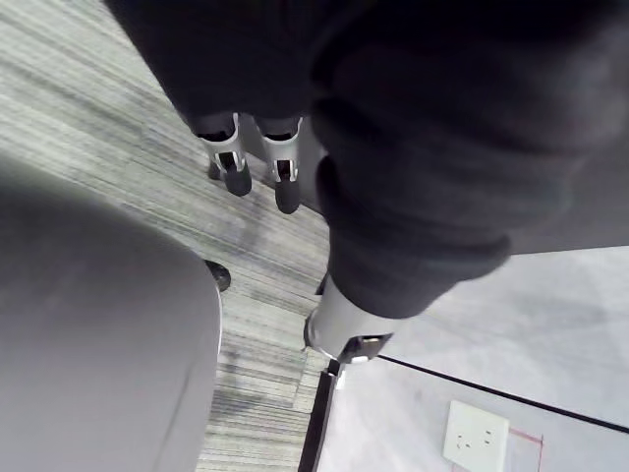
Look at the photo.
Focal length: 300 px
Depth-wise, which is further back, pixel (x=480, y=426) or pixel (x=431, y=281)?
Answer: pixel (x=480, y=426)
Could you estimate how far pixel (x=120, y=324) is from the camera? Report lengths in millimetres.
Answer: approx. 84mm
Pixel (x=580, y=407) vs pixel (x=106, y=42): is the first one nearer the camera?
Answer: yes
Check whether the distance from the camera to pixel (x=176, y=160) exceeds 1000mm.
Answer: no
Looking at this photo, what's the depth of pixel (x=477, y=352)? Report lengths in millimetres.
Answer: approx. 479mm
For the log: distance between pixel (x=477, y=352) and pixel (x=580, y=407)? Report lengths in millimetres.
Answer: approx. 140mm
Measure pixel (x=431, y=281) to pixel (x=106, y=42), straight line. Report lengths in millimetres.
Answer: approx. 717mm
